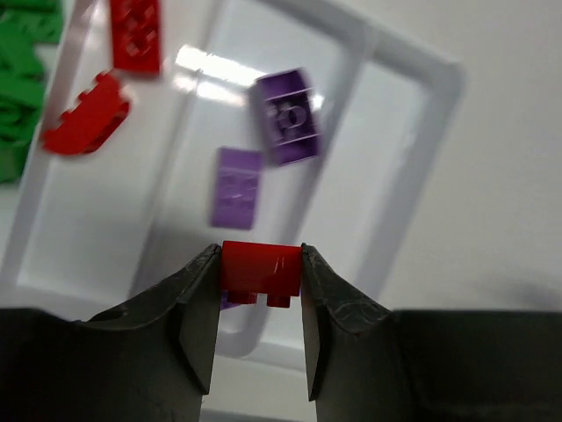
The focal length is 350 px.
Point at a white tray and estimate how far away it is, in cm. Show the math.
Location: (110, 220)
Endpoints: (31, 159), (432, 159)
Apparent size = 432 - 31 = 401 px
Real size ≈ 28.8 cm
Depth = focal length * real size / apparent size = 350 * 28.8 / 401 = 25.1 cm
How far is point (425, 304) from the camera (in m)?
0.34
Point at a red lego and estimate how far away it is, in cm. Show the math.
Location: (255, 268)
Endpoints: (258, 293), (263, 244)
Apparent size = sqrt((263 - 258)^2 + (293 - 244)^2) = 49 px
Real size ≈ 1.9 cm
Depth = focal length * real size / apparent size = 350 * 1.9 / 49 = 13.6 cm
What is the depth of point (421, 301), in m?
0.34
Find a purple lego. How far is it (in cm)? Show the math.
Location: (239, 166)
Endpoints: (233, 227), (241, 150)
Apparent size = sqrt((241 - 233)^2 + (227 - 150)^2) = 77 px
Real size ≈ 5.8 cm
Depth = focal length * real size / apparent size = 350 * 5.8 / 77 = 26.4 cm
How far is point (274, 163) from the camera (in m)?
0.28
